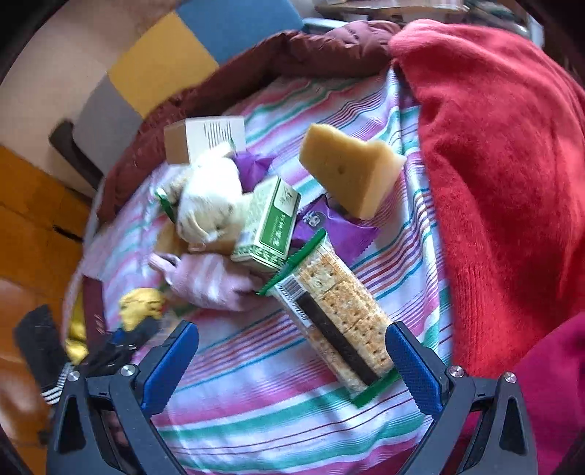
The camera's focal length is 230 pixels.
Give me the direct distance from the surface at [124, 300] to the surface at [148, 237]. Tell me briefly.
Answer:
Roughly 15.3 cm.
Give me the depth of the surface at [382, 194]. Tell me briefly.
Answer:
Looks like 16.8 cm.
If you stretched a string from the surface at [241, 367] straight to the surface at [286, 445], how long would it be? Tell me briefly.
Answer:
Approximately 8.6 cm.
